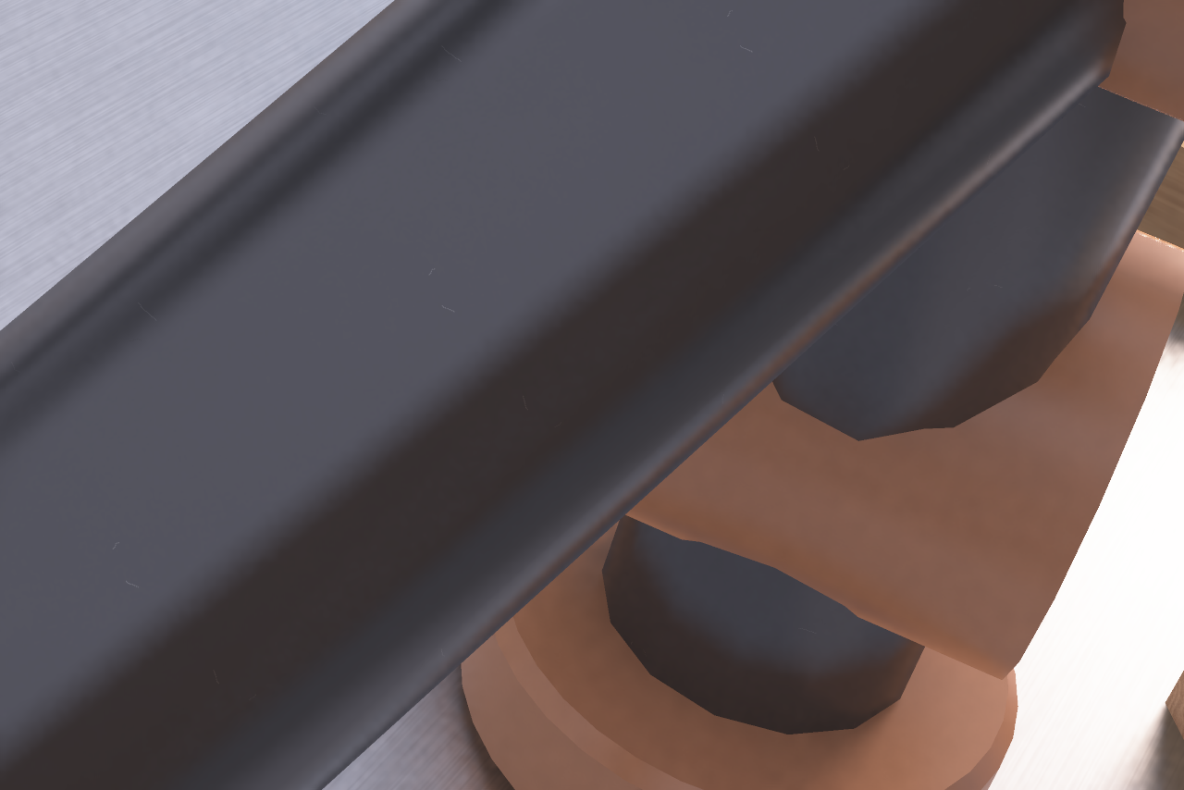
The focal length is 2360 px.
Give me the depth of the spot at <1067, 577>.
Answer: 26.7 inches.
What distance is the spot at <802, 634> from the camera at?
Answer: 20.9 inches.
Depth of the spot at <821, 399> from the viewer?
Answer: 18.8 inches.
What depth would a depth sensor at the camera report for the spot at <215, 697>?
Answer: 12.0 inches.
